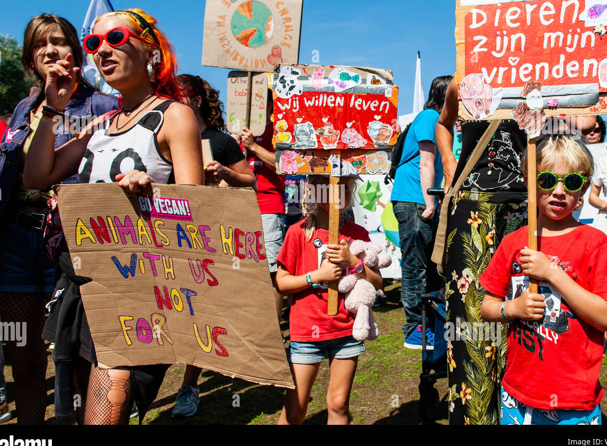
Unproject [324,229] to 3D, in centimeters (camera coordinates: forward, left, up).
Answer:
(291, -11, -3)

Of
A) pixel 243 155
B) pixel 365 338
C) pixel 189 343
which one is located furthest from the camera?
pixel 243 155

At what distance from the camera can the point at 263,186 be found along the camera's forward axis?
5145mm

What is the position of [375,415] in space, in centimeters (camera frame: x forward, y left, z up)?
(368, -49, -132)

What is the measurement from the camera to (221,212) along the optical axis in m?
1.94

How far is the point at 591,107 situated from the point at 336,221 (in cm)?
122

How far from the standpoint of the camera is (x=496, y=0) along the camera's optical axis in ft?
7.68

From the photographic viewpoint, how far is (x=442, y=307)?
3429mm

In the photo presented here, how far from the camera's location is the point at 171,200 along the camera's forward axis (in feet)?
6.46

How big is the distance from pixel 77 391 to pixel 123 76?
165cm

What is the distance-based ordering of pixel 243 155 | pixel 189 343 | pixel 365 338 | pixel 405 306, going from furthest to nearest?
pixel 405 306 → pixel 243 155 → pixel 365 338 → pixel 189 343

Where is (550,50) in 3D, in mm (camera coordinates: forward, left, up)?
(2264, -1054, 739)

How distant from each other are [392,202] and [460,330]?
2.65m

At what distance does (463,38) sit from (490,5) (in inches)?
6.9

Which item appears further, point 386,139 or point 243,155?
point 243,155

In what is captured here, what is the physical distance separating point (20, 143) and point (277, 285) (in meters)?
1.47

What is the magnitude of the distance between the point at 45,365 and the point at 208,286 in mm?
1587

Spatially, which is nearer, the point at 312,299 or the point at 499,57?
the point at 499,57

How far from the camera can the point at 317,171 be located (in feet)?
9.26

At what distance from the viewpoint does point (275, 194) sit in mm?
5170

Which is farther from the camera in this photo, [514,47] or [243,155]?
[243,155]

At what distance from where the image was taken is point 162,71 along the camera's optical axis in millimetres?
2327

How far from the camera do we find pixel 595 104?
220cm
